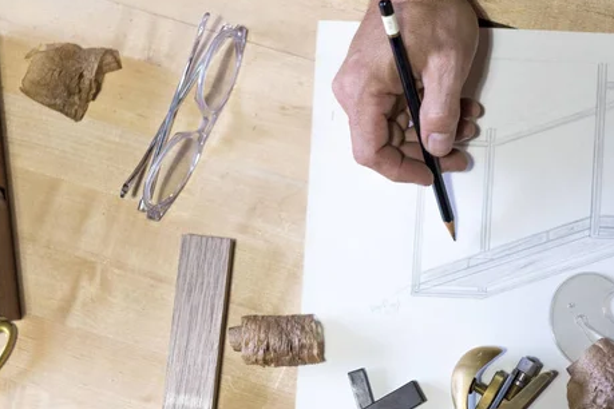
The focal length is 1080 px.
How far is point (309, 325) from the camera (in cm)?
73.2
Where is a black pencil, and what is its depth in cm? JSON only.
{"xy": [416, 111], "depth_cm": 69.6}
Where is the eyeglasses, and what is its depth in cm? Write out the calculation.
Position in the image: (209, 102)
Opposite edges: (145, 211), (233, 27)
Size in pixels = √((233 - 145)² + (211 - 27)²) = 204 px
Physical size ≈ 14.3 cm
Depth = focal length × physical size / size in pixels = 1080 × 14.3 / 204 = 75.7 cm
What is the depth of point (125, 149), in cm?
76.1
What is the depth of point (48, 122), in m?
0.766
